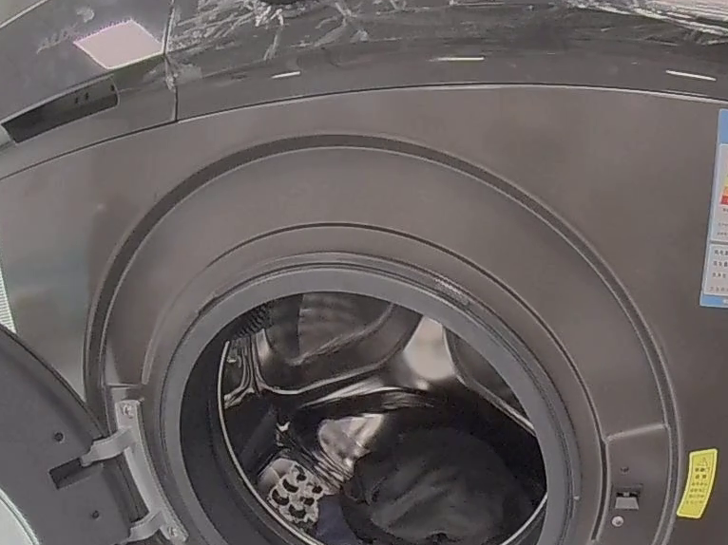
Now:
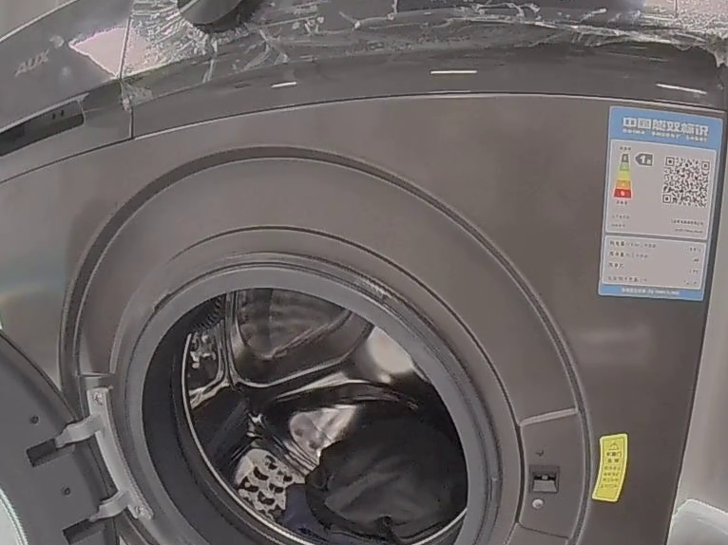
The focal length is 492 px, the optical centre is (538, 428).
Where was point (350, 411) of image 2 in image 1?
[378, 419]
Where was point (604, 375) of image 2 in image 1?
[698, 389]
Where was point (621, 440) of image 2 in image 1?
[710, 455]
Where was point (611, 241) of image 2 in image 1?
[715, 250]
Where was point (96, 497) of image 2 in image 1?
[126, 519]
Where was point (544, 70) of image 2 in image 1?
[652, 67]
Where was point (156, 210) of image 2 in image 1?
[202, 203]
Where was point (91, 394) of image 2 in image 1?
[119, 407]
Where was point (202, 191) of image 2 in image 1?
[259, 182]
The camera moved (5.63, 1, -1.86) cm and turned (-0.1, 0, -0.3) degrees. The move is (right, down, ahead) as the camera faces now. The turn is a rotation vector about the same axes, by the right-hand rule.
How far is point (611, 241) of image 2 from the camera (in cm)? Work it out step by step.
Same point in image 1: (715, 250)
Lens distortion: too large to triangulate
Estimated depth ≈ 27.5 cm
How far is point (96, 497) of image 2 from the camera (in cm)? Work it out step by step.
Same point in image 1: (126, 519)
Lens distortion: too large to triangulate
Estimated depth ≈ 33.4 cm
